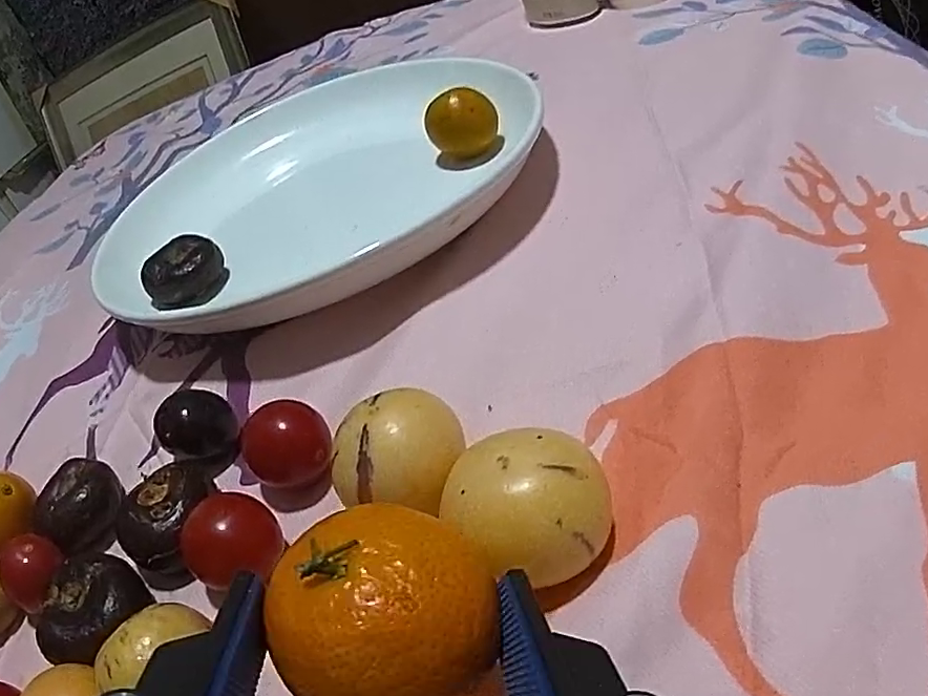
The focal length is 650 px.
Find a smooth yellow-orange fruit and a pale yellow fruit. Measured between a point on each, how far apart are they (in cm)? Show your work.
Smooth yellow-orange fruit: at (381, 600), depth ~ 10.3 cm
Pale yellow fruit: at (527, 492), depth ~ 14.5 cm
Difference across the image ~ 3.6 cm
Depth difference = 14.5 - 10.3 = 4.2 cm
Straight-line distance = sqrt(difference across the image**2 + depth difference**2) = sqrt(3.6**2 + 4.2**2) = 5.5 cm
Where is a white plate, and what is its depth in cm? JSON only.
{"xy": [329, 189], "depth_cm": 35.0}
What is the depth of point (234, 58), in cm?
129.1
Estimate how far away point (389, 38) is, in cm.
56.7
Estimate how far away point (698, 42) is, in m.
0.344
